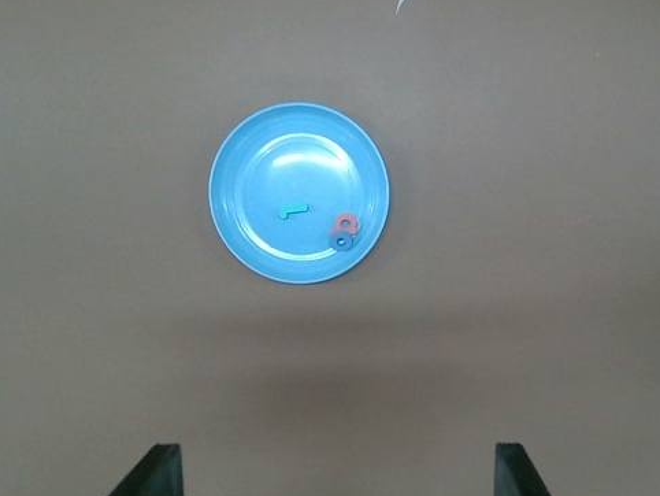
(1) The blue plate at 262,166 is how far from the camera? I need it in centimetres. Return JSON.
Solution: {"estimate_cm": 60.3}
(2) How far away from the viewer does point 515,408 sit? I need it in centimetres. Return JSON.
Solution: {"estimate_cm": 62.5}
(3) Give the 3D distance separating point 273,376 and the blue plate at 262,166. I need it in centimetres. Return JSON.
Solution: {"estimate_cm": 24.5}
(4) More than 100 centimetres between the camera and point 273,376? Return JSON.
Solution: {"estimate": false}
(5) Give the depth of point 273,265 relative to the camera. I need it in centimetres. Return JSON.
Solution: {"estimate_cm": 60.7}
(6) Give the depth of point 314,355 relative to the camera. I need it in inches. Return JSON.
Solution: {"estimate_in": 24.8}
